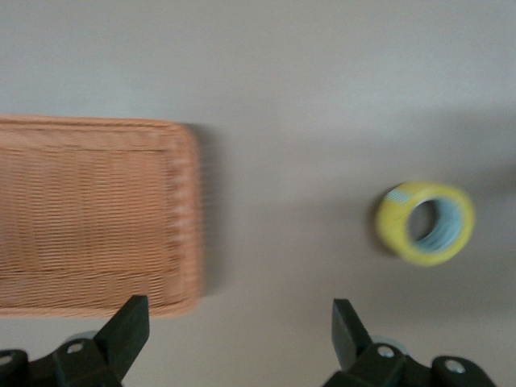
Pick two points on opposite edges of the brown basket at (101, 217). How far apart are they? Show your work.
Physical size ≈ 23.9 cm
Edge pixels: (100, 118), (100, 315)
Size in pixels = 315 - 118 = 197 px
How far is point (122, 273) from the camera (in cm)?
43.6
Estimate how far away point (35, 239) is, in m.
0.420
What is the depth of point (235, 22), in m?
0.388
